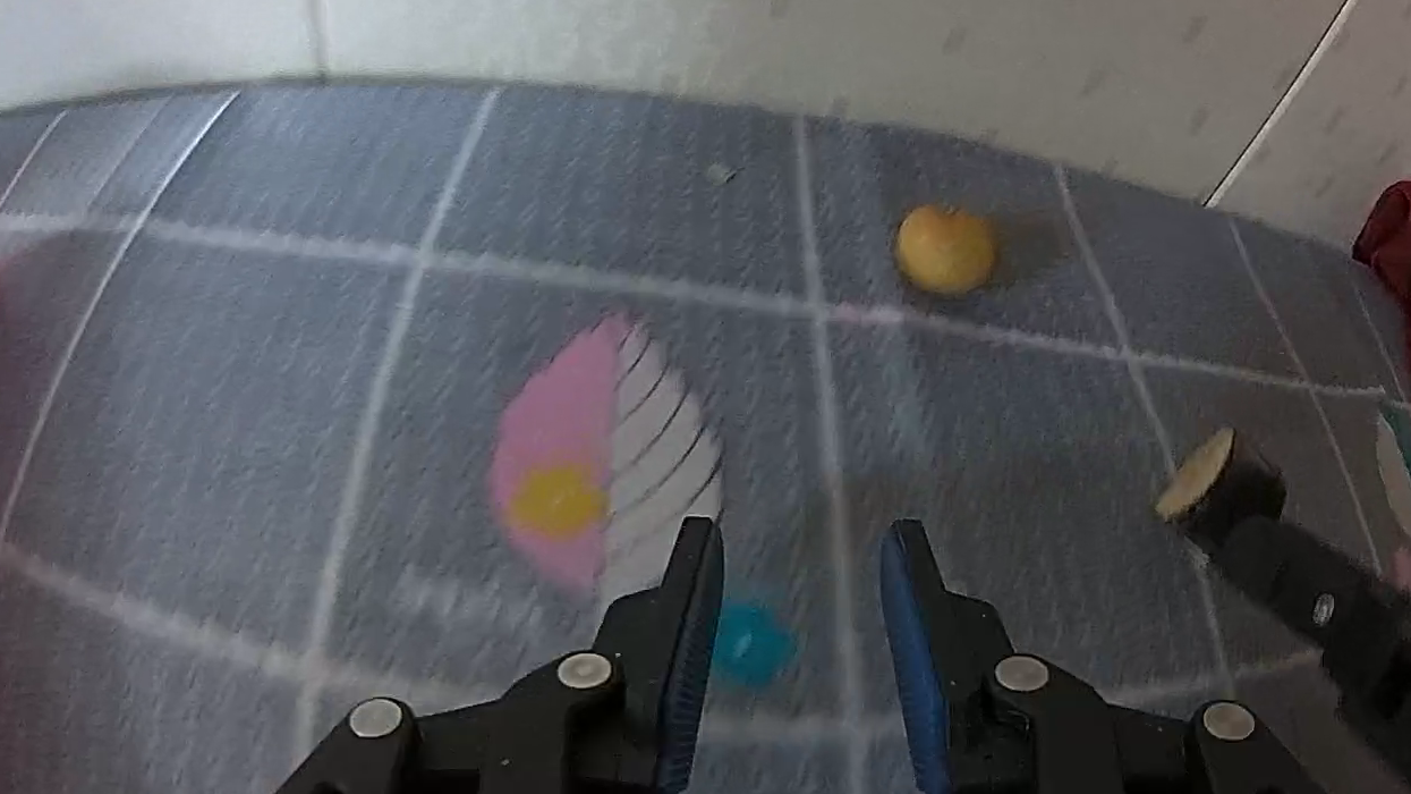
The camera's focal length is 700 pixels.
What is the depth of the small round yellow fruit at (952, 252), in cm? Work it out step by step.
Real size ≈ 3.0 cm
Edges: (893, 244), (998, 259)
Size in the image = sqrt((998 - 893)^2 + (259 - 244)^2) = 106 px
Depth = focal length * real size / size in the image = 700 * 3.0 / 106 = 19.8 cm
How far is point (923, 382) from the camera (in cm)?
18.0
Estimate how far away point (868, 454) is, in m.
0.163
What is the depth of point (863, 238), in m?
0.208
